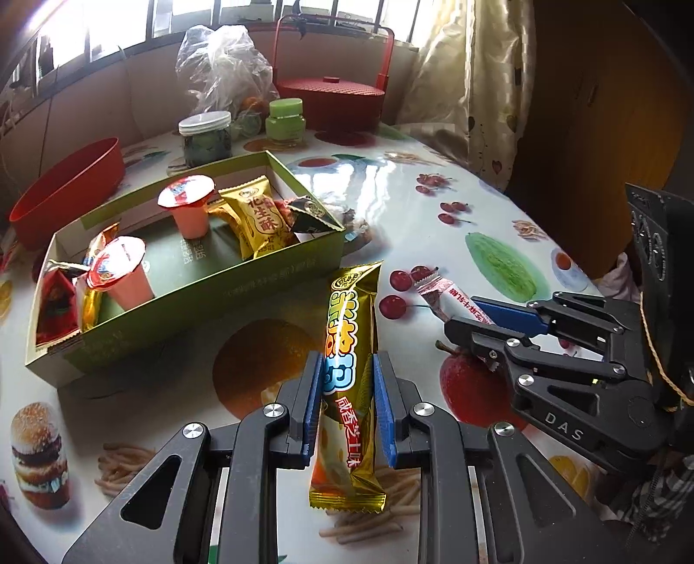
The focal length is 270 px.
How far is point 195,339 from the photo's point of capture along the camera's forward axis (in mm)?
142

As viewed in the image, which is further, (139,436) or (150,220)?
(150,220)

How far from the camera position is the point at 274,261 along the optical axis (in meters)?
0.15

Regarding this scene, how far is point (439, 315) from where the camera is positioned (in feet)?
0.54

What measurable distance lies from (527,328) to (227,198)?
0.22m

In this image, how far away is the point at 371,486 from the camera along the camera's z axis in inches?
3.30

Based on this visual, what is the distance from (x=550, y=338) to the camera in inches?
7.07

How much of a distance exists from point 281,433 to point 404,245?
0.18m

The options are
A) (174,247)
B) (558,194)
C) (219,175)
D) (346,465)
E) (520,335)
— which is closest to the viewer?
(346,465)

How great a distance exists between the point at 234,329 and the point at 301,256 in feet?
0.20

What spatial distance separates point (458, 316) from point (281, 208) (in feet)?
0.45

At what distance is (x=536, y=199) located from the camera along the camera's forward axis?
2.008 feet

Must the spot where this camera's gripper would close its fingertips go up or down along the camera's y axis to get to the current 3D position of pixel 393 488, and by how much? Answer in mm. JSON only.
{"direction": "down", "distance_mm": 66}

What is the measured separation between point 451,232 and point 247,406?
232mm

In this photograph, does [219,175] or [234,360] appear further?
[219,175]

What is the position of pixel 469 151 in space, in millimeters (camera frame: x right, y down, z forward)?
(332, -374, 583)

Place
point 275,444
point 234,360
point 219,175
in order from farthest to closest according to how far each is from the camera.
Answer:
point 219,175 > point 234,360 > point 275,444

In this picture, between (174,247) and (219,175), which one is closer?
(174,247)

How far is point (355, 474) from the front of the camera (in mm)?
86

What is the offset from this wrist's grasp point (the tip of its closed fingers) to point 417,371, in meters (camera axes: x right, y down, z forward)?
(0.044, 0.013, 0.022)

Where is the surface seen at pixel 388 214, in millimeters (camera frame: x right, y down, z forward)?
(42, -75, 247)

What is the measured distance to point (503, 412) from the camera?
13.9cm

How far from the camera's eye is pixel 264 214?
0.16m

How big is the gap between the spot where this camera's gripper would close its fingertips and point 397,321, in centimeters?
5.7

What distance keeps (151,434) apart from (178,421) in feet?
0.07

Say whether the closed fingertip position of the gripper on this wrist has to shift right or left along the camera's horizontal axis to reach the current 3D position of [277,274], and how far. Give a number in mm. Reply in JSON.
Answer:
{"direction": "left", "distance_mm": 41}

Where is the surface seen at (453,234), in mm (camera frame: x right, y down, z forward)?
(108, -57, 244)
